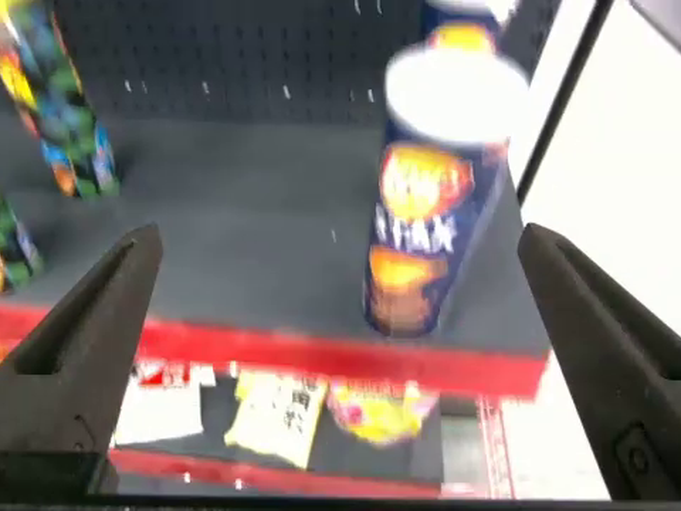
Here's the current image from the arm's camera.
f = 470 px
Say the depth of pixel (169, 90).
(A) 339.2 cm
(B) 54.3 cm
(C) 100.0 cm
(D) 184.2 cm
Answer: B
How far back from the lens is pixel (179, 327)?
(A) 35.5 cm
(B) 18.0 cm
Answer: A
How far apart, point to point, are pixel (475, 78) and pixel (256, 297)?
(A) 23.7 cm
(B) 12.0 cm
(C) 46.6 cm
(D) 6.1 cm
Answer: A
How much deeper does pixel (351, 232) sit in the image than pixel (256, 297)?
(A) 5.7 cm
(B) 8.2 cm
Answer: A
What's the depth of pixel (176, 286) in this frame?
(A) 38.4 cm
(B) 58.5 cm
Answer: A
Would pixel (162, 474) be farther from the viewpoint than pixel (475, 78)?
(A) No
(B) Yes
Answer: B
Give me the direct distance from pixel (351, 232) to pixel (176, 286).
(A) 16.5 cm
(B) 31.6 cm
Answer: A
